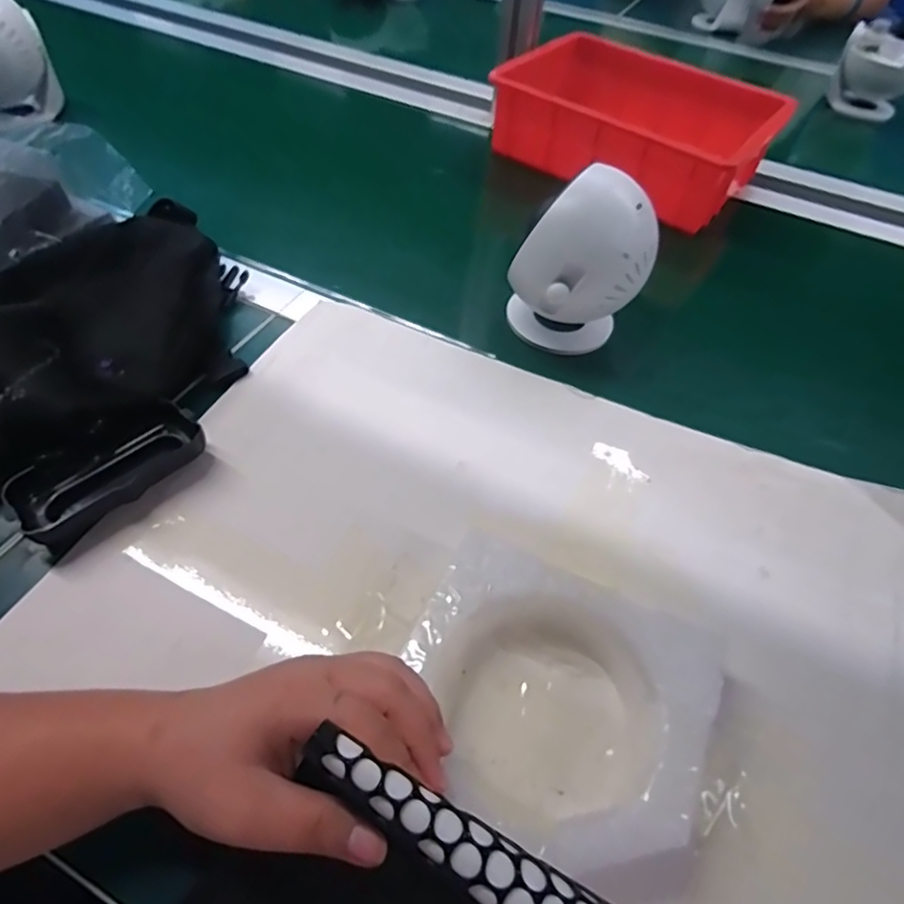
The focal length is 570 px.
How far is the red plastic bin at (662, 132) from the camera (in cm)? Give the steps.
Edge pixels: (488, 76), (759, 162)
True span ≈ 32.4 cm
Span in pixels = √((759 - 488)² + (162 - 76)²) = 284 px
Depth = focal length × true span / span in pixels = 570 × 32.4 / 284 = 65.0 cm
